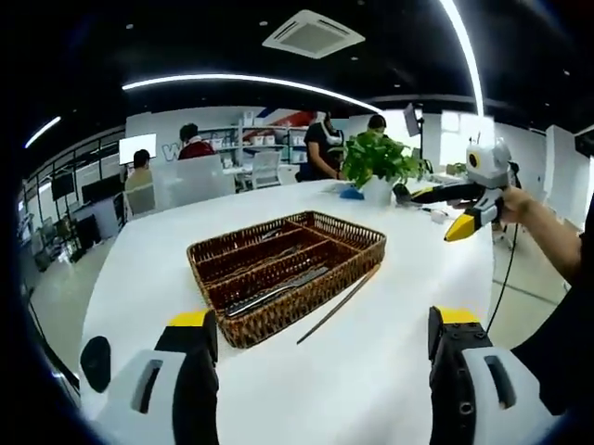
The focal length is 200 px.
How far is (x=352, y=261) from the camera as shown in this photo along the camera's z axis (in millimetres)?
307

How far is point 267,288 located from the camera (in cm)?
30.6

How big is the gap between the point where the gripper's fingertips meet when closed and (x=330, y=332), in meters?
0.14

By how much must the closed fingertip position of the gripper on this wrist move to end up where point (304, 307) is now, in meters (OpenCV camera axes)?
(-0.013, 0.058, 0.129)

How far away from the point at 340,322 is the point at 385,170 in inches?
24.41

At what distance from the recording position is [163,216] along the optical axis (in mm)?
727

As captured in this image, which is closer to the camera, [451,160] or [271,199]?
[271,199]

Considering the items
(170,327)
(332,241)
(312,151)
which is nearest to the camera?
(170,327)

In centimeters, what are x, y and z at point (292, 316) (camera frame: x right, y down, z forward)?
(-3.1, 11.8, 24.3)

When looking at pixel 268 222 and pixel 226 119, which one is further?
pixel 226 119

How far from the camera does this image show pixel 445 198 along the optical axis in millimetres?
275

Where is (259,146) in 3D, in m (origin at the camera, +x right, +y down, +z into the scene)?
(-1.438, -2.070, 4.543)

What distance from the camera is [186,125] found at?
1.66 metres

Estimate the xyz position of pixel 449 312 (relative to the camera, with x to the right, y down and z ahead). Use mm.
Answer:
(76, 48, 85)

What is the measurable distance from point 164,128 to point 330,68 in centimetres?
414.1

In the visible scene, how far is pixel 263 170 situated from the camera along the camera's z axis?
2.60 meters

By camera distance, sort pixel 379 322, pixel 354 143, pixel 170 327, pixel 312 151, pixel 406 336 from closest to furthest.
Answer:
pixel 170 327, pixel 406 336, pixel 379 322, pixel 354 143, pixel 312 151

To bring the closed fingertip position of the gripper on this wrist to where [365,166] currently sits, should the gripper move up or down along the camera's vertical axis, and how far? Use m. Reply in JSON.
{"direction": "up", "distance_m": 0.292}

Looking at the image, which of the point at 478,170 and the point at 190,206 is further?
the point at 190,206

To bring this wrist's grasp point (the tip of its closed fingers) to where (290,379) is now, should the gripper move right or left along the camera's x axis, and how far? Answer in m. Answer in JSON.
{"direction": "left", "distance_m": 0.025}

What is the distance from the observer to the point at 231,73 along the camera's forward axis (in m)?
2.49

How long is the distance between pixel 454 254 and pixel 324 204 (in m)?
0.54

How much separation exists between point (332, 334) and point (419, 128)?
206.4 cm

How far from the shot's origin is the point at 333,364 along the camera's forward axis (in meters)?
0.18

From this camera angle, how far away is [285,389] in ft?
0.51

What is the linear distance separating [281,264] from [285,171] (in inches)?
112.35

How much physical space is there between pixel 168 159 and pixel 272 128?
2835mm
